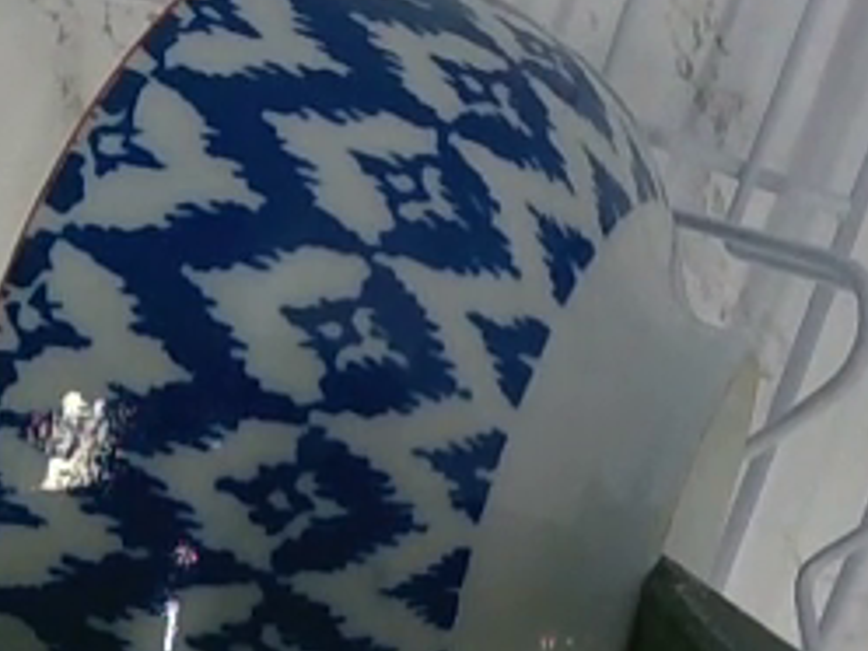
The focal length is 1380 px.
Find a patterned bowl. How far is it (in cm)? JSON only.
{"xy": [355, 393], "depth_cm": 11.6}
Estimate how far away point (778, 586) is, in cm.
26.3
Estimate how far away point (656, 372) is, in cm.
13.4
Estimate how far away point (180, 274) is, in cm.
11.5
